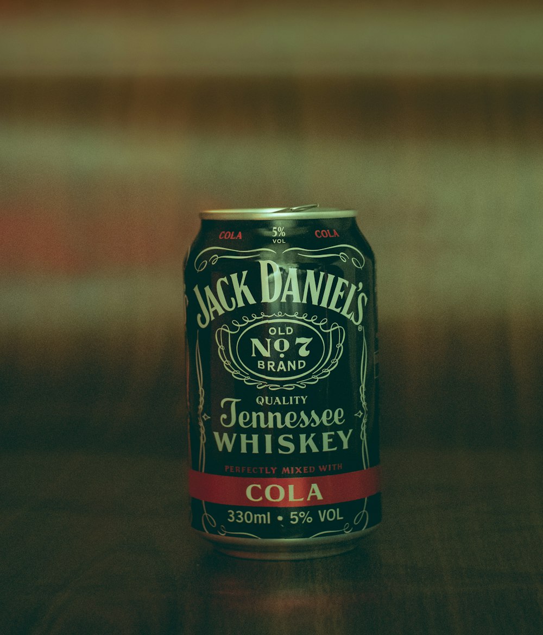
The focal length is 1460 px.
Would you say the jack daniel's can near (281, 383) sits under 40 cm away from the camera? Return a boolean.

false

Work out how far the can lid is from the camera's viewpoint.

49.1 cm

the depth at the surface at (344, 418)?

49.5 cm

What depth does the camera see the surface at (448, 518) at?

53.6 cm

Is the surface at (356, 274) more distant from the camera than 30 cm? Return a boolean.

true

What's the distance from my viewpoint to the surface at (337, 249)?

49.4 cm

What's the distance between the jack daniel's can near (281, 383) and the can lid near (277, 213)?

5.7 cm

